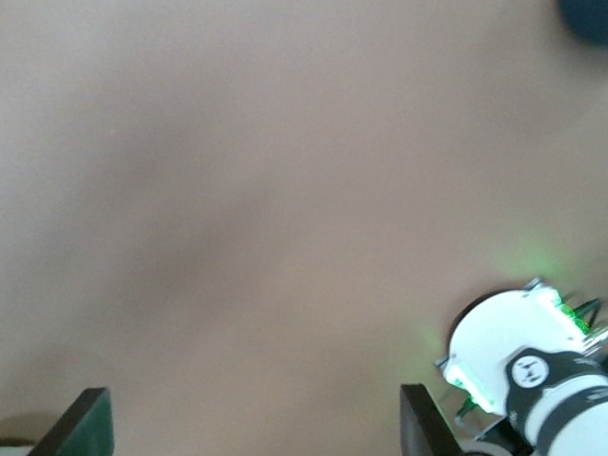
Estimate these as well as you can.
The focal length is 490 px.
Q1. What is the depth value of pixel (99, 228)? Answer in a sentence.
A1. From the viewpoint of this photo, pixel (99, 228) is 48.0 centimeters away.

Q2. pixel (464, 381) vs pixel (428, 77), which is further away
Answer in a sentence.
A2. From the camera's viewpoint, the farther of pixel (464, 381) and pixel (428, 77) is pixel (464, 381).

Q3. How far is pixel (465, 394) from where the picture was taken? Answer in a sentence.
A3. In this image, the depth of pixel (465, 394) is roughly 74.0 centimeters.

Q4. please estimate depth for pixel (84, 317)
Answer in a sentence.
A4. Measured from the camera, pixel (84, 317) is 52.1 centimeters away.

